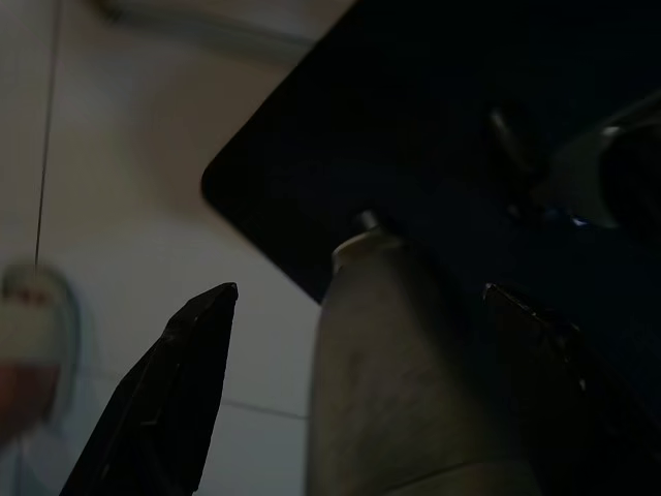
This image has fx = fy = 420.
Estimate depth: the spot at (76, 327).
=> 66.8 centimetres
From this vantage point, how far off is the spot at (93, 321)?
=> 66.3 centimetres
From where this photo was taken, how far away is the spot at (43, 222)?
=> 63.5 centimetres
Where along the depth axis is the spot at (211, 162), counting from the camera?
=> 62.1 centimetres
